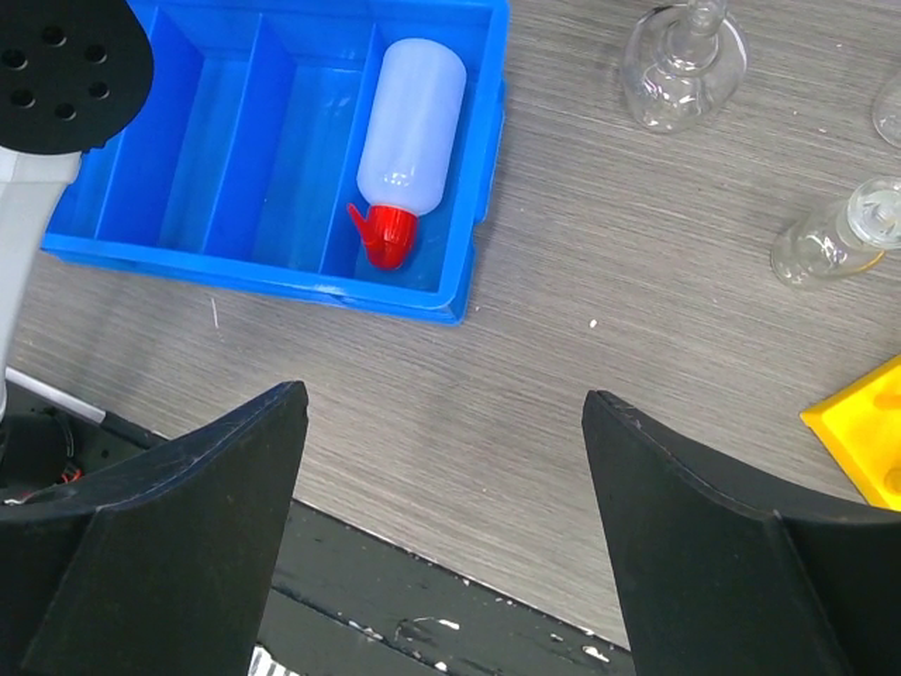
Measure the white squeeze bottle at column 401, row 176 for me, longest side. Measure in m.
0.151 m
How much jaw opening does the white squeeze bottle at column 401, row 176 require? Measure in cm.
5.6 cm
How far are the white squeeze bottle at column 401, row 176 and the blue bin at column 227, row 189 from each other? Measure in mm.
122 mm
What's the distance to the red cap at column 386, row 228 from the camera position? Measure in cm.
35.6 cm
